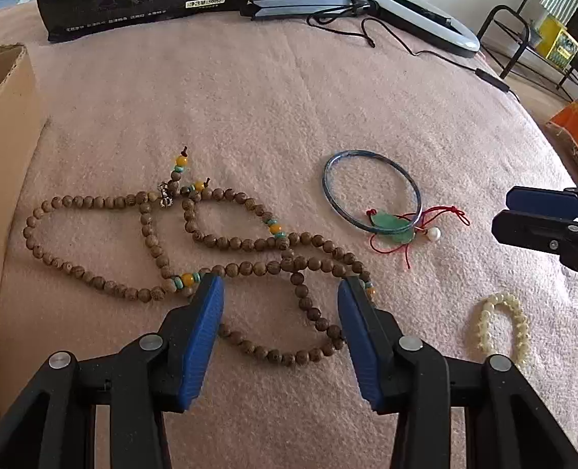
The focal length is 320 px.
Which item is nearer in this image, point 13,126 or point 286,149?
point 13,126

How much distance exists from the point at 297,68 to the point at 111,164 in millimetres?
180

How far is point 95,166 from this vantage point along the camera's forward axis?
0.161 m

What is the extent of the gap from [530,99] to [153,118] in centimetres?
200.8

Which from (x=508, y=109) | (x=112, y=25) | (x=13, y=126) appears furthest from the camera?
(x=508, y=109)

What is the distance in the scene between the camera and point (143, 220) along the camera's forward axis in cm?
15.1

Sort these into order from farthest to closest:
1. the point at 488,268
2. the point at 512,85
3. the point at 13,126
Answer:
the point at 512,85 > the point at 488,268 > the point at 13,126

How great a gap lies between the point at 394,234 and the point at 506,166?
7.54 inches

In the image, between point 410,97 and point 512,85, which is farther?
point 512,85

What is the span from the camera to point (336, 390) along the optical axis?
0.137m

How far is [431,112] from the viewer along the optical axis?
27.5 cm

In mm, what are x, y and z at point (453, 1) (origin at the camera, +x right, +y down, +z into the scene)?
(1041, -1388, 1338)

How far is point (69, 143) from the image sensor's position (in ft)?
0.533

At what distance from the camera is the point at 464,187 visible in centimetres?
22.8

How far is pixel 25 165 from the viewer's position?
0.140m

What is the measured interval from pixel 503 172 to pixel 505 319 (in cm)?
15.6

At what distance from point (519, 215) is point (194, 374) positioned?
0.163 m

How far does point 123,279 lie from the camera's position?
0.450 ft

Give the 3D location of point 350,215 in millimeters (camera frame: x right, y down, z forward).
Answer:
(37, -11, 188)

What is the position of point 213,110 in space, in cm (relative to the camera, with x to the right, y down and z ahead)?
(-5.3, -8.6, 20.3)

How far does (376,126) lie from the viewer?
235mm

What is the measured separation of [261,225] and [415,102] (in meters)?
0.216

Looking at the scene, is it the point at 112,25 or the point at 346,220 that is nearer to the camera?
the point at 346,220
